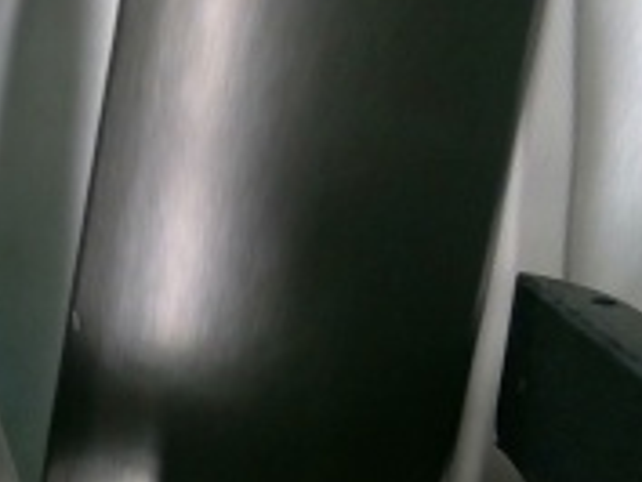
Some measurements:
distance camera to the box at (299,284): 7.8 centimeters
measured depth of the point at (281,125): 7.6 centimeters
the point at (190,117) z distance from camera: 7.5 centimeters
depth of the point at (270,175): 7.6 centimeters
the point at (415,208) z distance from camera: 8.0 centimeters
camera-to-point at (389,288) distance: 8.0 centimeters
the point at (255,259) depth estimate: 7.7 centimeters
